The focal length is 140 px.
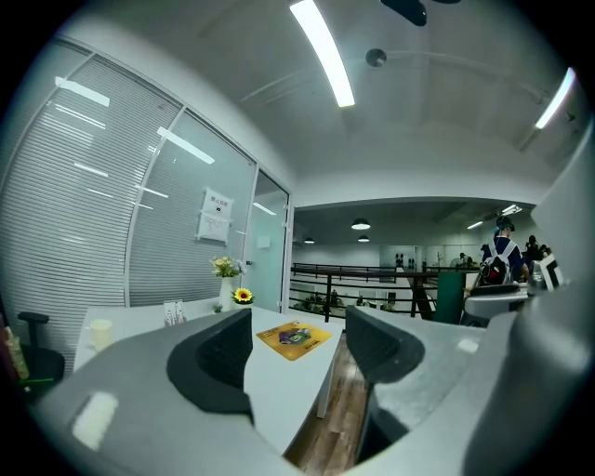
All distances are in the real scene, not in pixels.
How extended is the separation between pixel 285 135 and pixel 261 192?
1206 mm

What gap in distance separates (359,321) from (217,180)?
1523 millimetres

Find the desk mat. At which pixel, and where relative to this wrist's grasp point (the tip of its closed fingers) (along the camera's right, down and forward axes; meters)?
(295, 339), offset (-0.026, 0.386, 0.435)

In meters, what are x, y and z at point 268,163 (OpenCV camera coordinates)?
(-0.449, -1.123, 1.850)

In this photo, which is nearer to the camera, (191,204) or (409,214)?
(191,204)

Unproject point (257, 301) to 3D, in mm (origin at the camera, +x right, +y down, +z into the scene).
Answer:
(-767, 1110, 2374)

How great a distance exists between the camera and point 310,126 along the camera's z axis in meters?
2.166

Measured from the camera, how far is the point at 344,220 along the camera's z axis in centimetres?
545.8

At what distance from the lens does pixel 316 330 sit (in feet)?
2.108

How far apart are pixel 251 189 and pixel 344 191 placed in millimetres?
1451

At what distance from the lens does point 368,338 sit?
0.204ft

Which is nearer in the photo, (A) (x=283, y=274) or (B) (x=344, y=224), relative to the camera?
(A) (x=283, y=274)

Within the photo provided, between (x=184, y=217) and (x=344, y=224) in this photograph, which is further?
(x=344, y=224)

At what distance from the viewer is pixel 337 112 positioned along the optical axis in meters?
1.815

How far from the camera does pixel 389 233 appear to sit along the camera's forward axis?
5.106 meters

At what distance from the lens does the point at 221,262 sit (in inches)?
27.86

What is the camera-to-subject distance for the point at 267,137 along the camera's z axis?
1789 millimetres

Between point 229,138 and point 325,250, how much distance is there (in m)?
5.706
